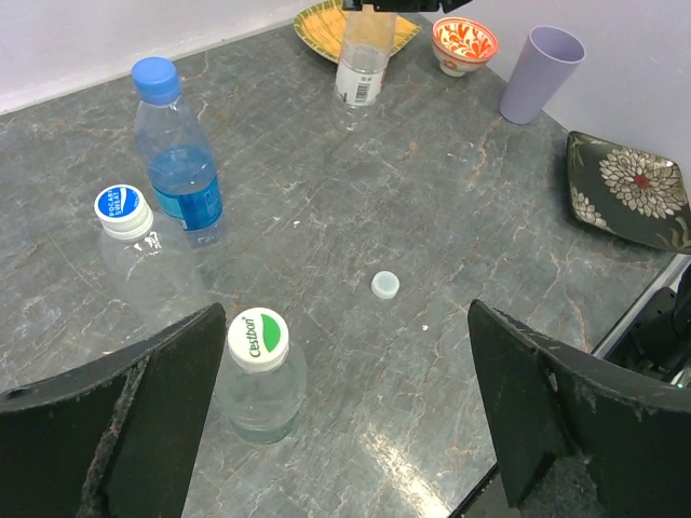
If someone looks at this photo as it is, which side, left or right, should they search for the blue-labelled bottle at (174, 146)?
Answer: left
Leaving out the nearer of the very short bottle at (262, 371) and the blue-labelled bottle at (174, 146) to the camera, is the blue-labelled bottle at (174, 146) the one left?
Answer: yes
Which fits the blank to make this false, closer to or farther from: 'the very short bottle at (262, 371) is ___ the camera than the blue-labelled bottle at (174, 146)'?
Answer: farther from
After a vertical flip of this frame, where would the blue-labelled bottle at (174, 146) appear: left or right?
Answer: left
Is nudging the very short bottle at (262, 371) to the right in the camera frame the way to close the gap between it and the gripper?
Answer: yes
